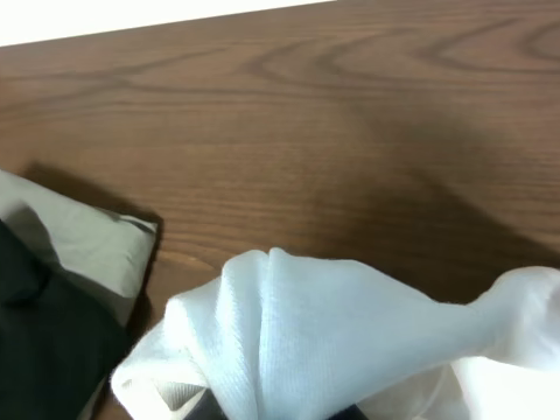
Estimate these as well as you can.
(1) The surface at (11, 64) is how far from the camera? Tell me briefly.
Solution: The camera sees the surface at (11, 64) at a depth of 566 mm.
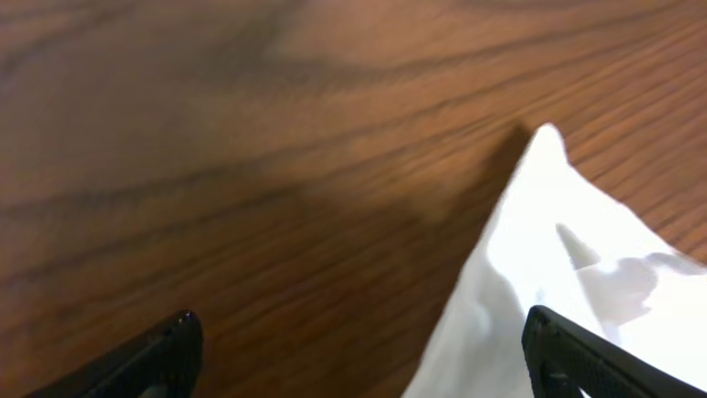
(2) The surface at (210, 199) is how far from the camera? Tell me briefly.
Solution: The camera sees the surface at (210, 199) at a depth of 112 mm.
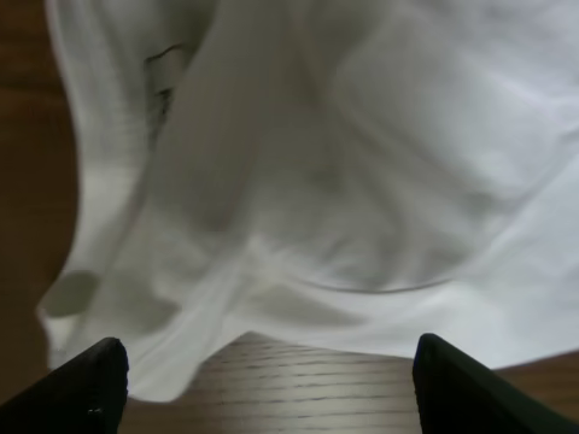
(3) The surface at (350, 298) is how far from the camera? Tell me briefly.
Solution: The camera sees the surface at (350, 298) at a depth of 157 mm.
